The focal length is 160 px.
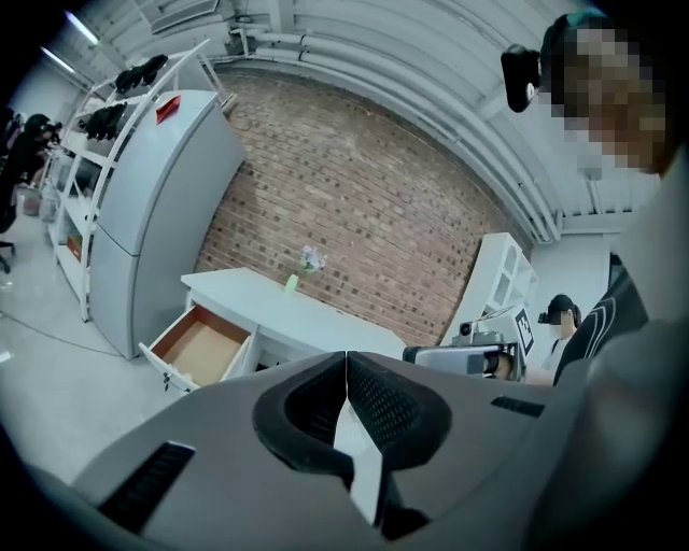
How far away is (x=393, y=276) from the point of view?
1287 millimetres

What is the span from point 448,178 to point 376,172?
30.00 inches

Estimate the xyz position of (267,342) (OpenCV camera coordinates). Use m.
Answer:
(-0.561, 0.497, 1.063)

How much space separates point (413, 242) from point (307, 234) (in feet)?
2.83

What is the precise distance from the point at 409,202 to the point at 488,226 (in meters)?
1.05

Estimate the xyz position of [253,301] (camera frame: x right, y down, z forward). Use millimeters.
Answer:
(-411, 124, 670)

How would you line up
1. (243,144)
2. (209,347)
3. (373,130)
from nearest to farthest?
(209,347)
(243,144)
(373,130)

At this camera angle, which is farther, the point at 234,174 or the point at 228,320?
the point at 234,174

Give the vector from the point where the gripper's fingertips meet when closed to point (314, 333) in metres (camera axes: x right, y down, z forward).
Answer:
(-0.141, 0.206, 0.576)

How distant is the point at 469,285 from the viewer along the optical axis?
1.32 m

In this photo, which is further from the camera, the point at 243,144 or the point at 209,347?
the point at 243,144

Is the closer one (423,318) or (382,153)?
(382,153)

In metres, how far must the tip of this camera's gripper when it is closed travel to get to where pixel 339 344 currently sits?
0.63

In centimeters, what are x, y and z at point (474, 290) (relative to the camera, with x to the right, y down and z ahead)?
(118.2, 14.4, 125.6)

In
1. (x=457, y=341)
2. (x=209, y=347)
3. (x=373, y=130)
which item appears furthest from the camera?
(x=373, y=130)

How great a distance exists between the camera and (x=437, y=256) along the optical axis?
1.33 m

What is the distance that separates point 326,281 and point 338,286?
0.10 meters

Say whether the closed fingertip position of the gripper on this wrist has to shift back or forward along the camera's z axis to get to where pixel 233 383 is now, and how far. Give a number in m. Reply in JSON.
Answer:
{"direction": "back", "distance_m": 0.054}

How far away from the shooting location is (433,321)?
139.9 cm

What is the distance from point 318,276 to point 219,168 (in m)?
1.01

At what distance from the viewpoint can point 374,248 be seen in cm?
123.9

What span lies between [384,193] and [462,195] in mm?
871

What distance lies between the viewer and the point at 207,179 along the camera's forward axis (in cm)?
72.6

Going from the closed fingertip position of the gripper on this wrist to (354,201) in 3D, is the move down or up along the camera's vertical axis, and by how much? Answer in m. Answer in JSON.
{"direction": "up", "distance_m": 0.610}

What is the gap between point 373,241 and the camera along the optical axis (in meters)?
1.23

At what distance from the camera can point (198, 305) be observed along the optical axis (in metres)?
0.56

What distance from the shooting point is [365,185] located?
117.8 centimetres
